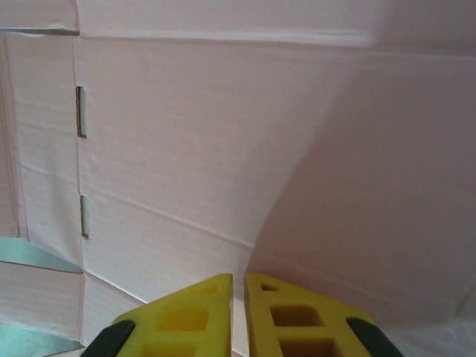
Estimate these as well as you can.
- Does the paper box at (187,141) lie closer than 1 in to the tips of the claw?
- No
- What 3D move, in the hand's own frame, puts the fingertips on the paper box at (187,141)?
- Left 0.7 in / up 1.6 in / forward 0.9 in
